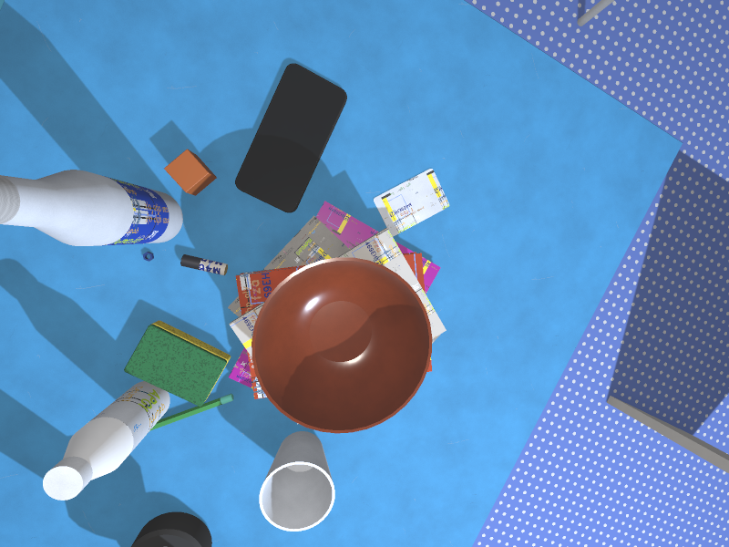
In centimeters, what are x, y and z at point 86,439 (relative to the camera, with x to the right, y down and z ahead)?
(-25.0, 15.0, 32.3)

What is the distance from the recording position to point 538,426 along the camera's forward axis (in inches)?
57.65

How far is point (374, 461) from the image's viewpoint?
1.599ft

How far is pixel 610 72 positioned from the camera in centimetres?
134.5

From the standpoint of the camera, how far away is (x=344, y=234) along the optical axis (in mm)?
437

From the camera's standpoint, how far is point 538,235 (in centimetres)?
48.3

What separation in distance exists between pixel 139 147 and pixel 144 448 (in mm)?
364

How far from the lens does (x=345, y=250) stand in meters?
0.425

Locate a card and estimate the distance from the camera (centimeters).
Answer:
(411, 201), 45.5 centimeters

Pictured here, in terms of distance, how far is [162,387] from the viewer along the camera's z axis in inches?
16.40

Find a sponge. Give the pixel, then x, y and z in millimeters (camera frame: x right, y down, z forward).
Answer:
(177, 363), at (-217, 104, 416)

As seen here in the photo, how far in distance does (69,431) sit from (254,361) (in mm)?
297

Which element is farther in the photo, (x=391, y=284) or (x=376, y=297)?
(x=376, y=297)

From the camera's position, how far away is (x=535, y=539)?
152.0cm

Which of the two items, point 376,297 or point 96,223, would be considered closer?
point 96,223

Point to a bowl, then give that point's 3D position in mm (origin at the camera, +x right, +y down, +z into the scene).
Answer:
(342, 345), at (-25, 79, 395)

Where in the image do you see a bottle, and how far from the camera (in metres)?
[107,440], 0.329 metres

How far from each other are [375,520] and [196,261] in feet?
1.382

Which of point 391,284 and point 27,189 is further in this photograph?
point 391,284

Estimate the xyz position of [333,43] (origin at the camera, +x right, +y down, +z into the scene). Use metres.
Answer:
(-0.037, -0.272, 0.425)

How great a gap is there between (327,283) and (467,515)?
40.9 cm
